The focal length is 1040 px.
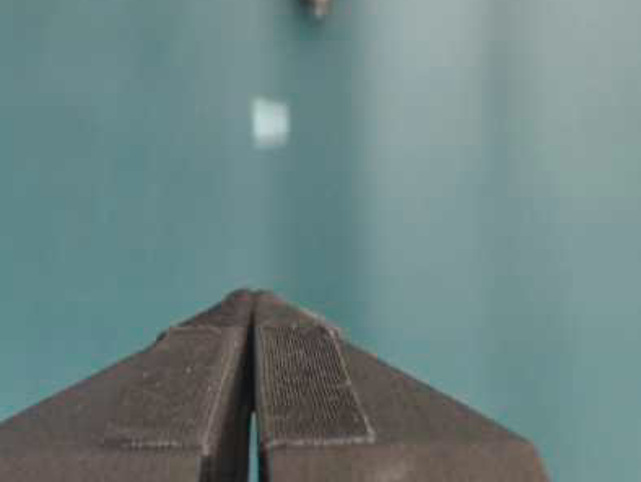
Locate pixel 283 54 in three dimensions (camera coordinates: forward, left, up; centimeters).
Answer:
(38.7, 1.4, 6.9)

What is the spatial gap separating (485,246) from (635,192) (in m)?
0.060

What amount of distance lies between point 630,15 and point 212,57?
6.19 inches

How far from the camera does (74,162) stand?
373 millimetres

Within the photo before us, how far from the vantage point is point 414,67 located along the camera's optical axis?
38.8 cm

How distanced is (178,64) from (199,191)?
4.9cm

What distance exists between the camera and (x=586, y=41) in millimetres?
393

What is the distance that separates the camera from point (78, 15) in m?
0.384

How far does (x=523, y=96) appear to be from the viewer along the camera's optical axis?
389 millimetres

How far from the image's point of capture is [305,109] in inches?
15.07

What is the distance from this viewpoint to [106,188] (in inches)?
14.61

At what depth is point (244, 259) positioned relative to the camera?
36.7 centimetres

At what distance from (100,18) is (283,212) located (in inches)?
3.96

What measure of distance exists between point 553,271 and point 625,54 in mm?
88

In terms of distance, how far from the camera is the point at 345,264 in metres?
0.369

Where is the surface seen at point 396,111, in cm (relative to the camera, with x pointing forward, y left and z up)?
(38.5, -2.8, 4.8)

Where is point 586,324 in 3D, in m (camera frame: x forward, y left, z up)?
(0.370, -0.094, -0.030)
